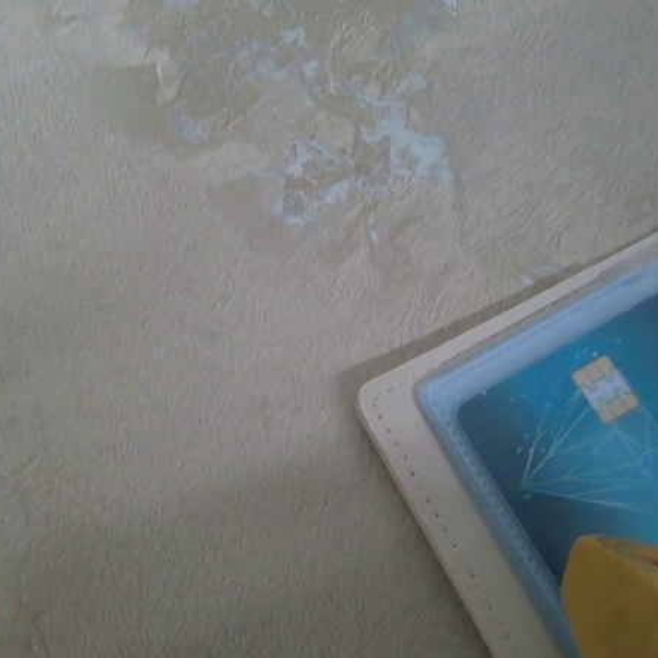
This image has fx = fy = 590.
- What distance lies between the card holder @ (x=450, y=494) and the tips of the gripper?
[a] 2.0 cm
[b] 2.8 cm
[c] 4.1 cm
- c
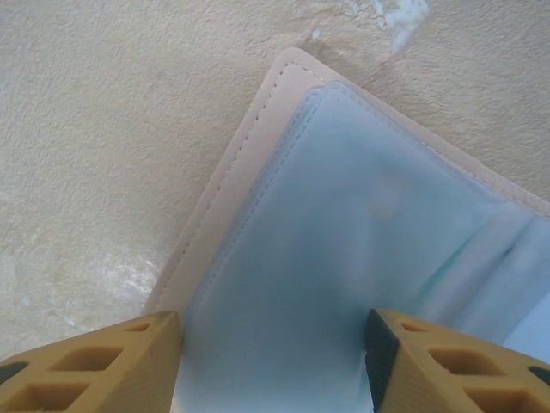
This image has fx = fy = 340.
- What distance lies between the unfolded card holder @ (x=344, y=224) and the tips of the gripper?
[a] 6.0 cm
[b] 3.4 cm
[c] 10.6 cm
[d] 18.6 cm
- b
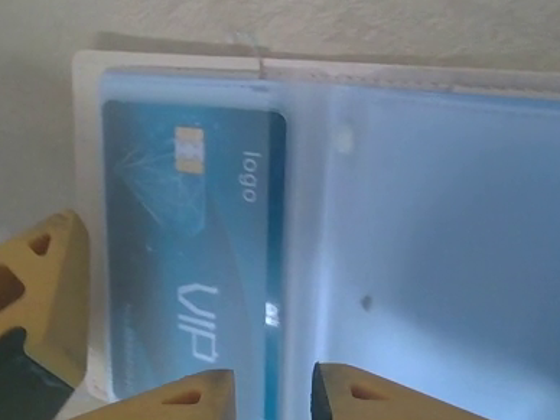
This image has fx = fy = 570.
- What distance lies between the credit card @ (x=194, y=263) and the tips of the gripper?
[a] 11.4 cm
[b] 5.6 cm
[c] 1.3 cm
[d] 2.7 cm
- b
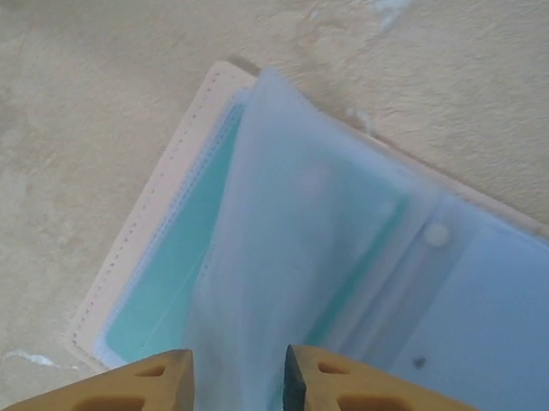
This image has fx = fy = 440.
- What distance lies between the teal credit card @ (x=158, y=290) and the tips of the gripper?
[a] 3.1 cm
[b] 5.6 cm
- b
